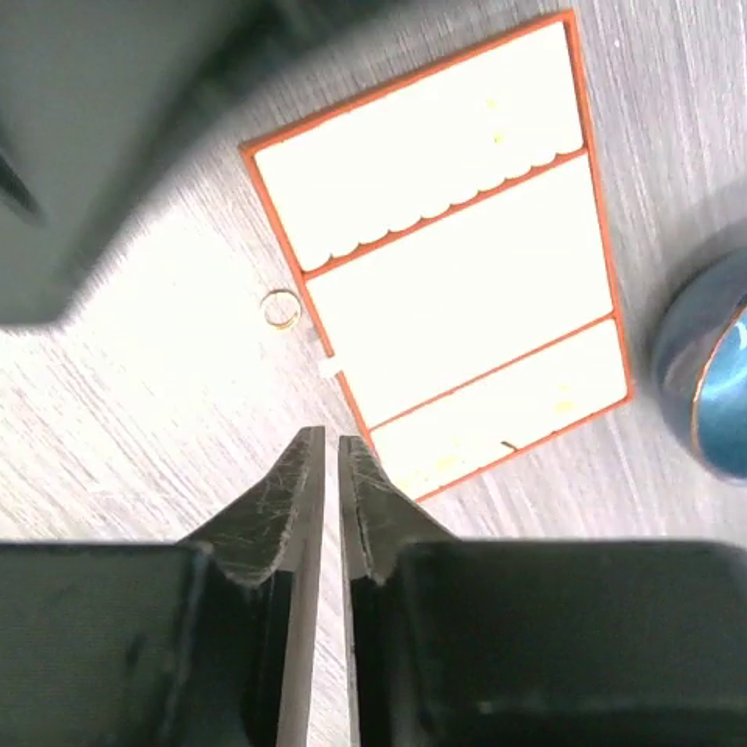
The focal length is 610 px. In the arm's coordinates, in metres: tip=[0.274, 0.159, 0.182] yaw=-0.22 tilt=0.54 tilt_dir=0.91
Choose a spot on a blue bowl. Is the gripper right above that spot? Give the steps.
Blue bowl: pixel (744, 350)
Spot straight below the gripper: (251, 285)
Gap right in the picture ≈ 0.301 m
Gap up in the picture ≈ -0.056 m
Picture right, in the arm's axes = (cos(yaw), sin(yaw)) = (cos(-0.22), sin(-0.22)) = (0.976, -0.218)
Picture up, in the arm's axes = (-sin(yaw), cos(yaw)) = (0.218, 0.976)
Move = gap right × picture right + gap up × picture up = 0.301 × (0.976, -0.218) + (-0.056) × (0.218, 0.976) = (0.282, -0.120) m
New position = tip + move = (0.274, 0.159) + (0.282, -0.120) = (0.556, 0.039) m
Distance to move = √(0.282² + (-0.120)²) = 0.306 m
Lined up (within 0.02 m)? 0.306 ≥ 0.02, so no
